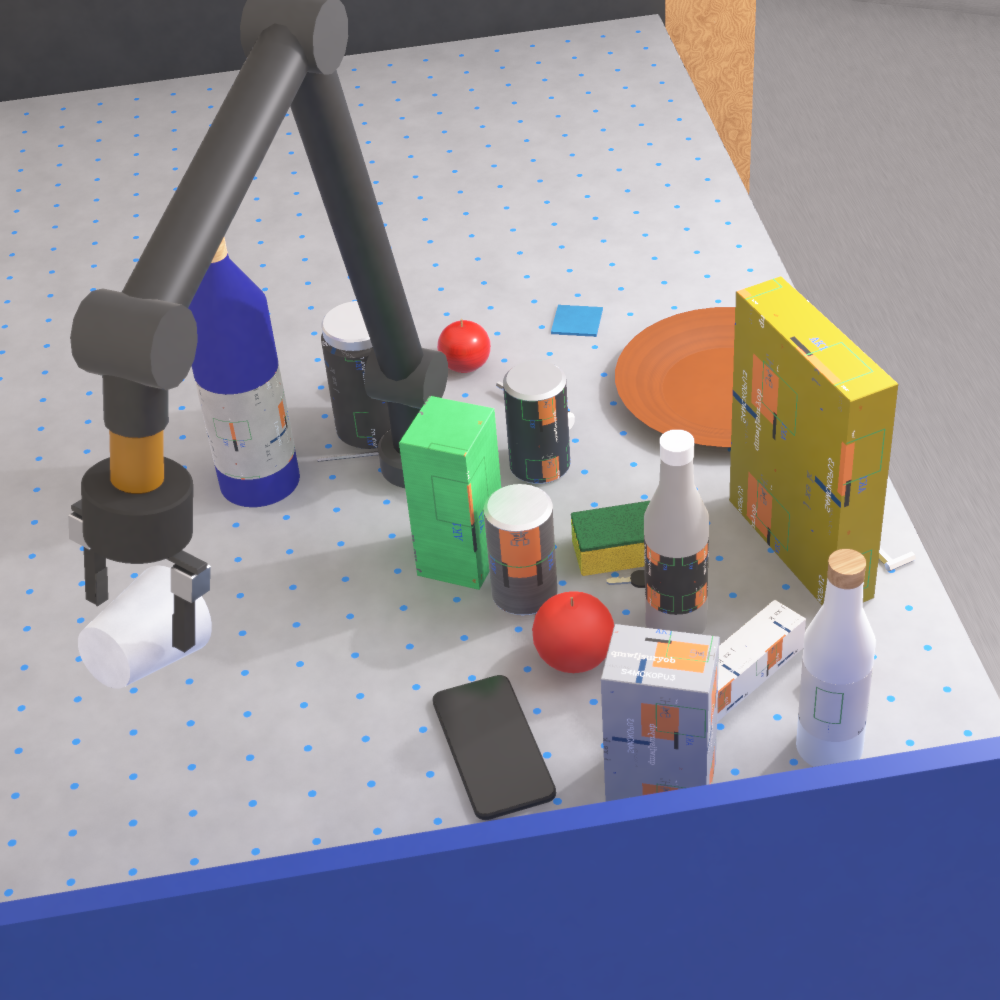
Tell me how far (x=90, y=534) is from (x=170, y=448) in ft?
2.057

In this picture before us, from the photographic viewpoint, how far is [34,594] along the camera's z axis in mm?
1775

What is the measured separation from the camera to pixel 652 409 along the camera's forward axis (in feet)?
6.274

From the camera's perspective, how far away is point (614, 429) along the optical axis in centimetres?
191.0

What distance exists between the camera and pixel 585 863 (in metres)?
1.274

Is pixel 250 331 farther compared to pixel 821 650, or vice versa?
pixel 250 331

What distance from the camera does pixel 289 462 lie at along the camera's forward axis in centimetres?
184.5

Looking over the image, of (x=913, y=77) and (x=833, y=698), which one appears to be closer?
(x=833, y=698)

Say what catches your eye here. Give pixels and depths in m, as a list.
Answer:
- bottle [836, 668]: 1.450 m

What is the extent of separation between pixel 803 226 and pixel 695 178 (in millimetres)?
1221

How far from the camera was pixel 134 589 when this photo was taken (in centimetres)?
140.2

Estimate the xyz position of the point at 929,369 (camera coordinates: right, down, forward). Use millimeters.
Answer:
(767, -233, 3083)

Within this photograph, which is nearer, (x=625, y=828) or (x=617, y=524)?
(x=625, y=828)

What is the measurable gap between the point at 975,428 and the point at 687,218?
96.8 centimetres

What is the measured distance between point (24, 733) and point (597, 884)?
2.061 feet

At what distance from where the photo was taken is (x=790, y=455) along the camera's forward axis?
164.2cm

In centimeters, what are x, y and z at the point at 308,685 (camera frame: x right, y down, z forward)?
(-18.4, 17.8, 165.6)

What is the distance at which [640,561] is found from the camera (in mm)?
1739
